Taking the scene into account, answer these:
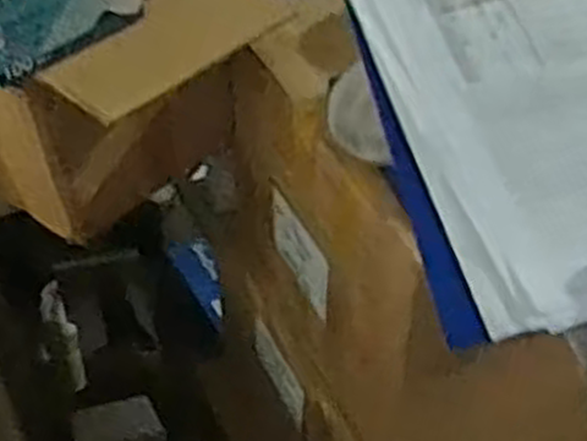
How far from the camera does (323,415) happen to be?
40.73 inches

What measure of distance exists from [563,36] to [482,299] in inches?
7.60

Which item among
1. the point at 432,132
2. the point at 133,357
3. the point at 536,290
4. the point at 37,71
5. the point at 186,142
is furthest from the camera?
the point at 133,357

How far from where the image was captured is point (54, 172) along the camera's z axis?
0.953m

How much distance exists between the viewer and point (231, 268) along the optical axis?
1.240 meters

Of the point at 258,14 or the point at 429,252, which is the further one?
the point at 258,14

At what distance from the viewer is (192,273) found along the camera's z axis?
162.7cm

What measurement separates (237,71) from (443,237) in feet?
2.065

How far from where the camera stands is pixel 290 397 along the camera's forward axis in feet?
3.663

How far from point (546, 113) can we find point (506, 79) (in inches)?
1.24

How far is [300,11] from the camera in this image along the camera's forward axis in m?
0.929

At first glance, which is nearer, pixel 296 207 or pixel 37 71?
pixel 37 71

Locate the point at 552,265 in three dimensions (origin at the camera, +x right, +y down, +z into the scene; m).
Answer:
(0.135, 0.023, 0.455)

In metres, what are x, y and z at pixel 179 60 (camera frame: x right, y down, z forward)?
(-0.106, -0.149, 0.871)

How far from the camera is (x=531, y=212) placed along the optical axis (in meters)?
0.475

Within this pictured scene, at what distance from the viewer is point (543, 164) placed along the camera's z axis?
494mm

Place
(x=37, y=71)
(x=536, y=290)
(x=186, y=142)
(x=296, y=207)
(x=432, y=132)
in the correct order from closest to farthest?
1. (x=536, y=290)
2. (x=432, y=132)
3. (x=37, y=71)
4. (x=296, y=207)
5. (x=186, y=142)

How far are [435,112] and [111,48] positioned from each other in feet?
1.474

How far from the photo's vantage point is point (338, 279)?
36.15 inches

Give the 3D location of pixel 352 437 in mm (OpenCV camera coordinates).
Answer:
(67, 243, 980)

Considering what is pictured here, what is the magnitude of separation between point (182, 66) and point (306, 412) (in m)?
0.444

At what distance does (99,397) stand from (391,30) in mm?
1014

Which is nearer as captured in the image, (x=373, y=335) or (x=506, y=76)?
(x=506, y=76)
